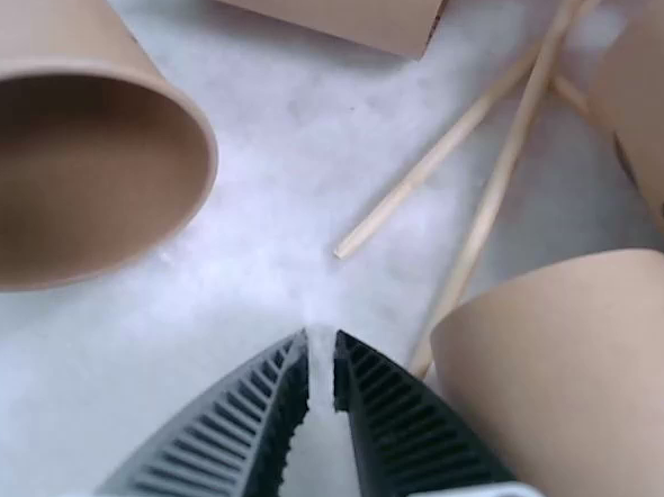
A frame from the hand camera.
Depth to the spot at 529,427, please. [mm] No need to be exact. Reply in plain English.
Approximately 90 mm.

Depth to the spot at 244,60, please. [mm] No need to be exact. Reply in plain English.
Approximately 170 mm.

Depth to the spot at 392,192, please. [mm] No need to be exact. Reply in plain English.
Approximately 150 mm.

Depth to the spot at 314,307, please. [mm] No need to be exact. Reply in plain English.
Approximately 148 mm.

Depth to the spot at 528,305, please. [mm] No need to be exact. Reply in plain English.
Approximately 94 mm.

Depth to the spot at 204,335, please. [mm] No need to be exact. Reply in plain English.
Approximately 149 mm.

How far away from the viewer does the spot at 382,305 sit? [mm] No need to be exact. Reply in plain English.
146 mm or so.

